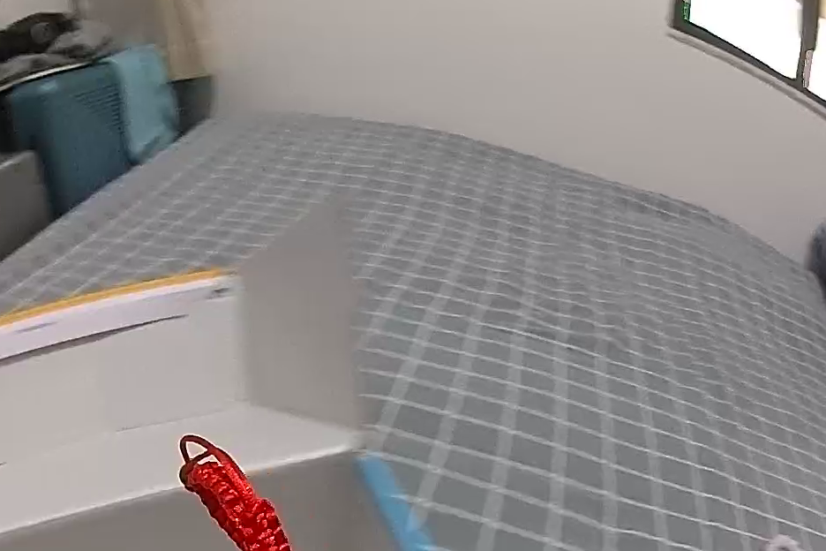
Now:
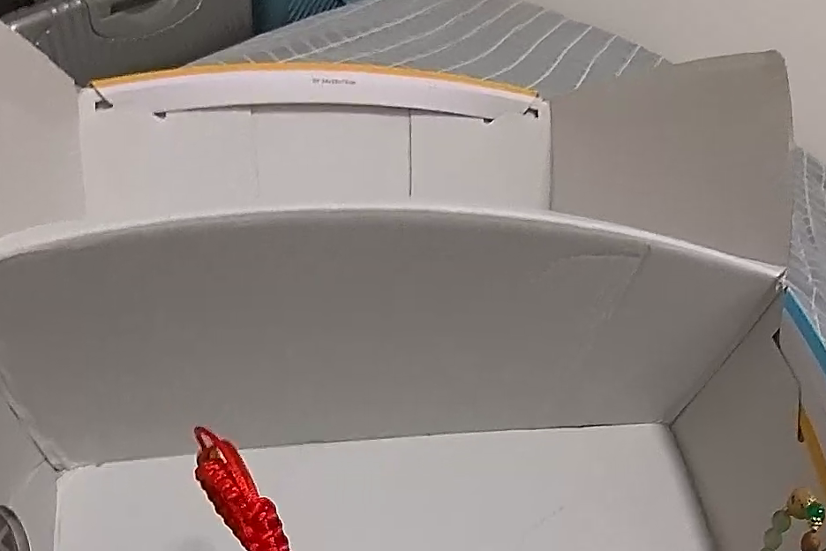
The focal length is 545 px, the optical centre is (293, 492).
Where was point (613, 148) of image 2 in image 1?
[271, 320]
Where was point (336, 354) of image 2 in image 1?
out of view
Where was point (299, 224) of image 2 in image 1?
out of view
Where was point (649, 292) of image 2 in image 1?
[195, 521]
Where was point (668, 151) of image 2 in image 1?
[294, 321]
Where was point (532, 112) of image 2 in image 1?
[219, 293]
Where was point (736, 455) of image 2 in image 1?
out of view
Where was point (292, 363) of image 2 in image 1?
out of view
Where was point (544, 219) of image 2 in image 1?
[53, 516]
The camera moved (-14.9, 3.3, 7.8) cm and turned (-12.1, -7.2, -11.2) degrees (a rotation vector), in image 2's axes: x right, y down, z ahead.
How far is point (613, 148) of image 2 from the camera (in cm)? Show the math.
Same point in image 1: (271, 320)
Lens distortion: too large to triangulate
Depth ≈ 25.6 cm
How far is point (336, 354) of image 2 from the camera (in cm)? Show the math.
Same point in image 1: out of view, so can't triangulate
Depth ≈ 19.1 cm
